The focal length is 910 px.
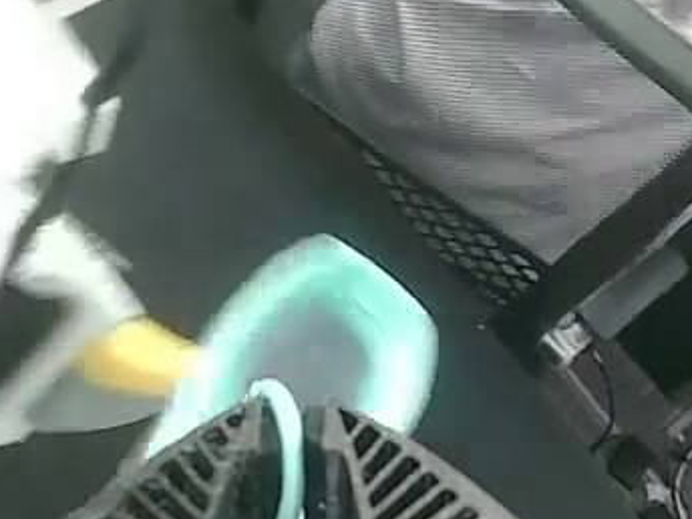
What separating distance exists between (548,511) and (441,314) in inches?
5.09

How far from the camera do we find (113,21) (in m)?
0.567

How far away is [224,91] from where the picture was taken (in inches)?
22.67

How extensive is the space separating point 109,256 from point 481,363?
0.749 feet

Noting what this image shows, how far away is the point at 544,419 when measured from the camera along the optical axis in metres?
0.545

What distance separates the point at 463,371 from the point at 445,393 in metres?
0.024

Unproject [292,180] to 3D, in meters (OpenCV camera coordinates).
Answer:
(-0.033, -0.049, 0.558)

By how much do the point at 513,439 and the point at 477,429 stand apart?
0.025 meters

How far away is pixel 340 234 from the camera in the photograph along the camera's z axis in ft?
1.808

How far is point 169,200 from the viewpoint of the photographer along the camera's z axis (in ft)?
1.640

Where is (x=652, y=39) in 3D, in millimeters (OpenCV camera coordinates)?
(163, -117, 486)

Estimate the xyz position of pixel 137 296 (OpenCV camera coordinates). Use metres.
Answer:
(-0.103, 0.018, 0.452)

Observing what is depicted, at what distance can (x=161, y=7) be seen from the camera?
1.961 ft

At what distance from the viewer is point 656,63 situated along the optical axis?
487 mm

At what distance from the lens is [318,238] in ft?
1.768

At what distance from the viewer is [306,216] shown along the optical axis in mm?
545
